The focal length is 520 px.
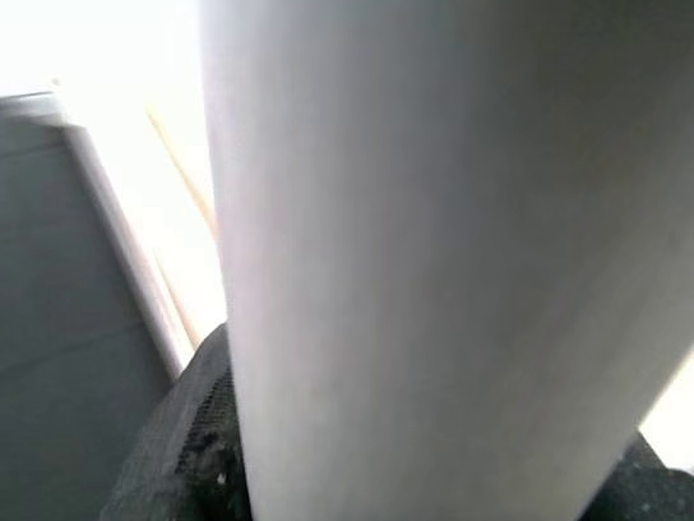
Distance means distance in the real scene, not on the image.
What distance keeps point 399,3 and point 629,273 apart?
1.27 inches

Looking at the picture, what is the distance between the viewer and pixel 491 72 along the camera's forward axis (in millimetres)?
41

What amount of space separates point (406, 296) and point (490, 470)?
0.083 feet

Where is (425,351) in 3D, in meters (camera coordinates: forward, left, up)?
(0.053, -0.008, -0.009)

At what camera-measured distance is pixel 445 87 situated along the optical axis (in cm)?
4.2

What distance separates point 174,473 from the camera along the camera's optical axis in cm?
6.0

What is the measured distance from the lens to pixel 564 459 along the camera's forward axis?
6.1cm

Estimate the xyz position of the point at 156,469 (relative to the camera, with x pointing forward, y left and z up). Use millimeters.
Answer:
(60, 23, -25)

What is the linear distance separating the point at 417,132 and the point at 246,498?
0.048m

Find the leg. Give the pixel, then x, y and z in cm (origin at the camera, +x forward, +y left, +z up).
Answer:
[454, 256], at (4.8, -1.0, 0.0)

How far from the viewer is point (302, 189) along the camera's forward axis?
0.049 metres

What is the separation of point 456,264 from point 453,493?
3.1cm

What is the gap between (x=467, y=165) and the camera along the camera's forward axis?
4.4 cm

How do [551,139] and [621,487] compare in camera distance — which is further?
[621,487]

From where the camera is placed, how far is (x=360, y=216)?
0.048 metres

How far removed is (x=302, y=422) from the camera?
0.061 m

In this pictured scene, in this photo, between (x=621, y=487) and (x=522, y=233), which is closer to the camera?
(x=522, y=233)
